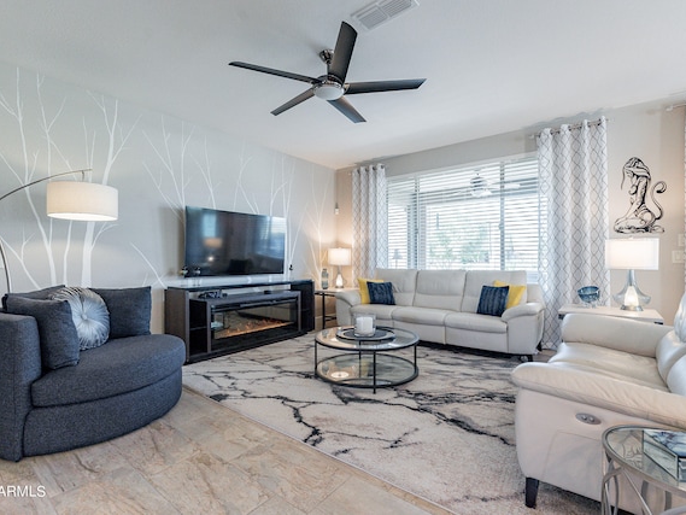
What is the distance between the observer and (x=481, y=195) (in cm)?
460

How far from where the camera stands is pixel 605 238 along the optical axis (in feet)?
12.1

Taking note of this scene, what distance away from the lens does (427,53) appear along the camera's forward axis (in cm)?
260

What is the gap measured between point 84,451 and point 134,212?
2300 mm

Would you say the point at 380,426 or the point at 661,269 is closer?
the point at 380,426

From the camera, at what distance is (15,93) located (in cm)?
281

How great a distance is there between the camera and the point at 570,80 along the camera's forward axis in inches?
119

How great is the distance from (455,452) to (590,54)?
2964 millimetres

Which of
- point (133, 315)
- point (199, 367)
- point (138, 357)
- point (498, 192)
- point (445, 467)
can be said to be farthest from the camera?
point (498, 192)

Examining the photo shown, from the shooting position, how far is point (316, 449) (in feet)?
6.26

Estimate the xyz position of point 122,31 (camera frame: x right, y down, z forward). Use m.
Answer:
(-1.48, -1.52, 2.36)

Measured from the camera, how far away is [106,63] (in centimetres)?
275

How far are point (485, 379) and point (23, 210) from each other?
4098 mm

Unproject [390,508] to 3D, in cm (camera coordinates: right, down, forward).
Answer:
(20, 105, 146)

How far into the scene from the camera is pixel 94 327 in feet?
7.83

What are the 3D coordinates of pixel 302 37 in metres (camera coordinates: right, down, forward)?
(-0.28, -1.52, 2.42)

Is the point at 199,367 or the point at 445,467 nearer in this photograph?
the point at 445,467

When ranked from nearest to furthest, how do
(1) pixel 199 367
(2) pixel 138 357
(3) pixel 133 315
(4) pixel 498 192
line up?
(2) pixel 138 357
(3) pixel 133 315
(1) pixel 199 367
(4) pixel 498 192

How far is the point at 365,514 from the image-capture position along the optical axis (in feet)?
4.69

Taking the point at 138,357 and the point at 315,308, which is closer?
the point at 138,357

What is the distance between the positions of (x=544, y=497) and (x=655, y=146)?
3699 millimetres

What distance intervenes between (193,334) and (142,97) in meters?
2.37

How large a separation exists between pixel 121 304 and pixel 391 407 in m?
2.14
